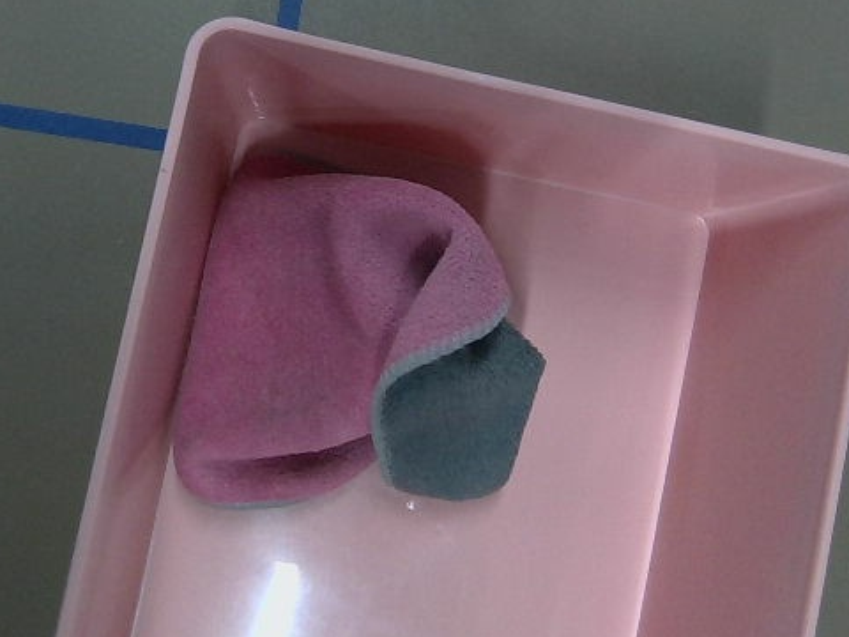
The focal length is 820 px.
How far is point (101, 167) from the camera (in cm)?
36.5
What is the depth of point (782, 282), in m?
0.33
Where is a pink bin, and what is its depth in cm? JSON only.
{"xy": [688, 260], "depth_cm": 37.8}
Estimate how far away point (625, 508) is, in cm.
37.2
